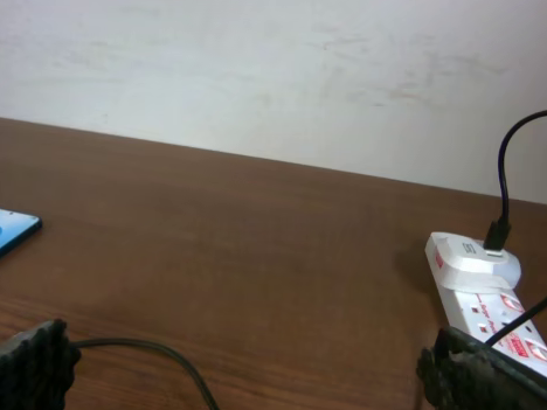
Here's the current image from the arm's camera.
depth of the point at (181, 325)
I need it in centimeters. about 30.8 centimeters
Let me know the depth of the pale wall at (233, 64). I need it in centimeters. about 56.7 centimeters
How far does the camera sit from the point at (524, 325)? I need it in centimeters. about 32.5 centimeters
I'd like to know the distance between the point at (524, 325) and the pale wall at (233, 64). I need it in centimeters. about 47.8 centimeters
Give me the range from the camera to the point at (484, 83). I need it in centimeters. about 54.5 centimeters
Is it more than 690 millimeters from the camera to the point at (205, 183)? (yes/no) no
